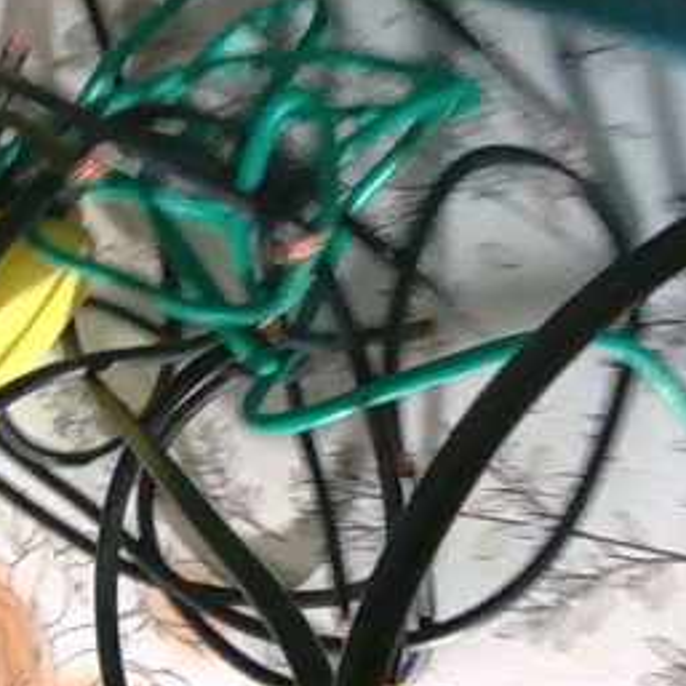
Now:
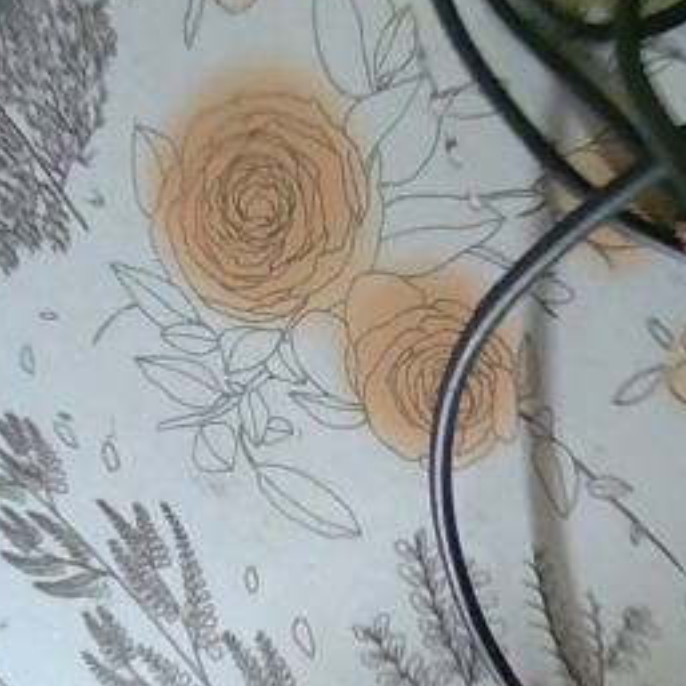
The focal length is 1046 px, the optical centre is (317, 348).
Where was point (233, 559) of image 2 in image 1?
out of view
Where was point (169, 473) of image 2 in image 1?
out of view
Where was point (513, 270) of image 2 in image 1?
out of view
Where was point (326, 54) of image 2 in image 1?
out of view
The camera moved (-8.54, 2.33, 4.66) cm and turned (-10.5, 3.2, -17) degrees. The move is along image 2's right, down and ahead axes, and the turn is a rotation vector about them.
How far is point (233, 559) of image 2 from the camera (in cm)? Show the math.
In image 1: out of view, so can't triangulate
Depth by eye ≈ 18.1 cm
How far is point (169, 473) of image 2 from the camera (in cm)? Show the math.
In image 1: out of view, so can't triangulate
Depth by eye ≈ 18.5 cm
